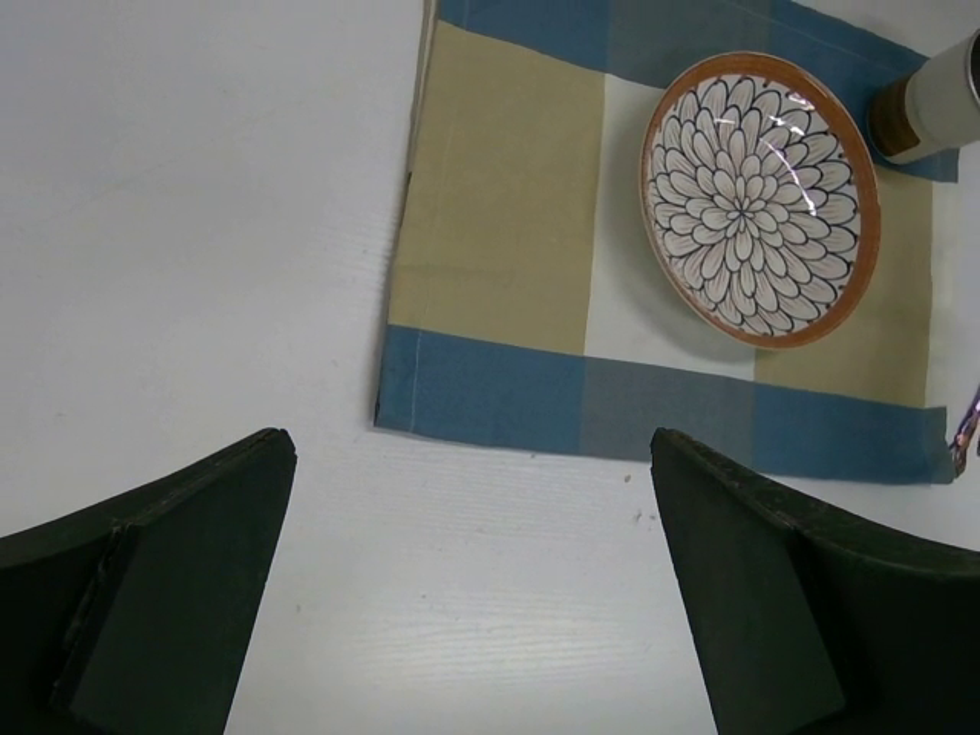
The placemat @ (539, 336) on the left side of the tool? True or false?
false

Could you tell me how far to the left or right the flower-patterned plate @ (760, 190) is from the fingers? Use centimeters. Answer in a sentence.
Centering the tool tip on the flower-patterned plate calls for a sideways translation of 20.2cm right.

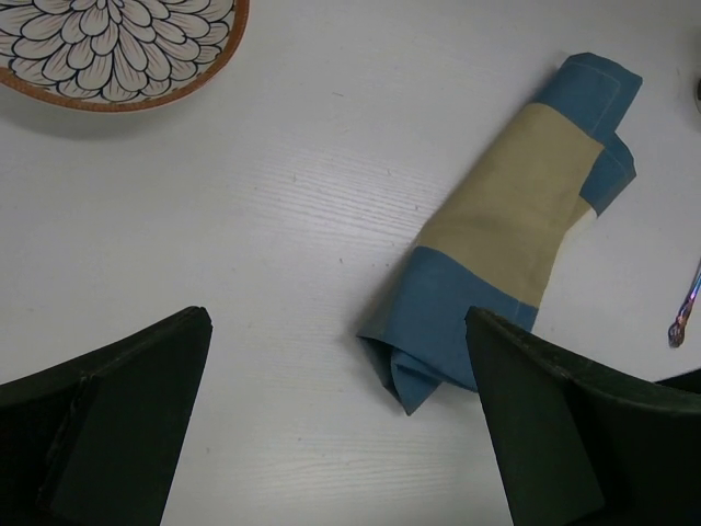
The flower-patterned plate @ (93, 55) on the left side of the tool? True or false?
true

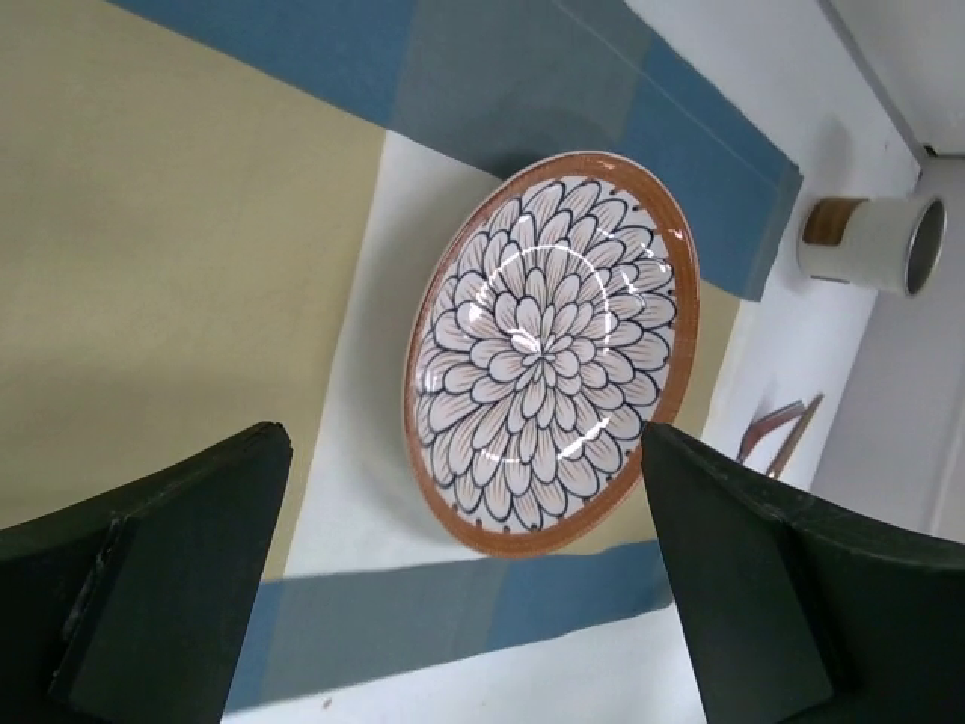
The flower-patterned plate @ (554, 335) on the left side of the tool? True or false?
false

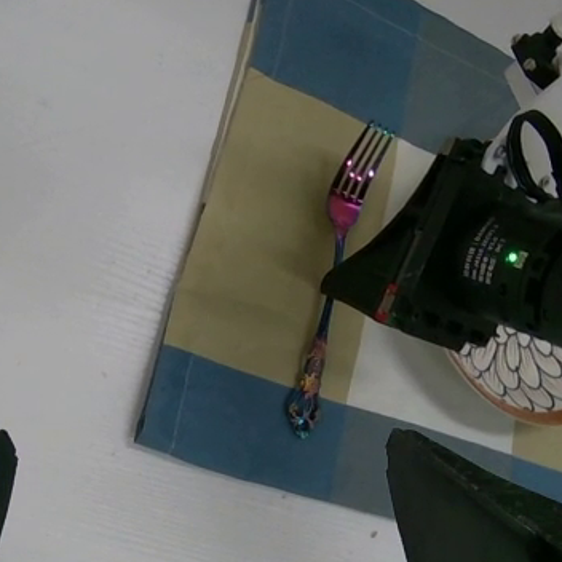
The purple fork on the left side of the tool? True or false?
false

